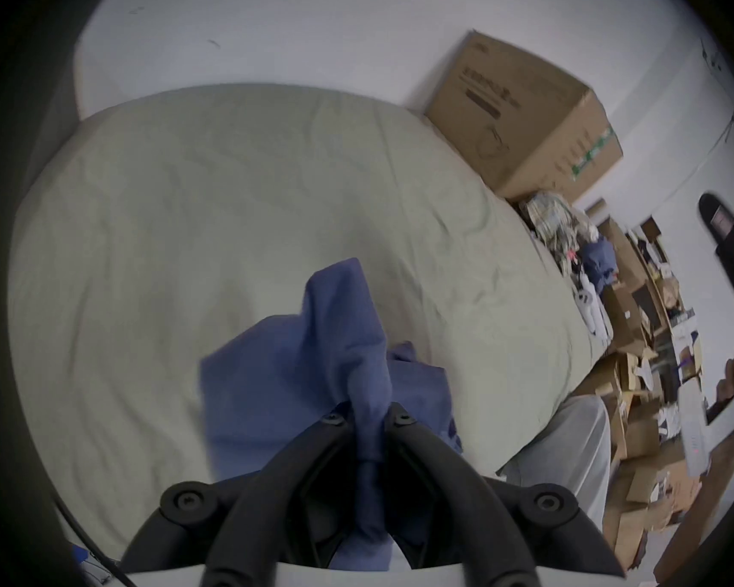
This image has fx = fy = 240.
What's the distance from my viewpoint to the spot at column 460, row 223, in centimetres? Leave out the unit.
48.3
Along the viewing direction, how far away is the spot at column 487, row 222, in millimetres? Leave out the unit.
536
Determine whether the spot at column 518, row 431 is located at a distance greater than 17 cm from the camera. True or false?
True
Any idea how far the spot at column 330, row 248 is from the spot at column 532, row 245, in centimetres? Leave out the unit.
60.1
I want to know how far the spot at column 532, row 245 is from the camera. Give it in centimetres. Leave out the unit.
59.5
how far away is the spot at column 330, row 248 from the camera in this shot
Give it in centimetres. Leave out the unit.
33.1
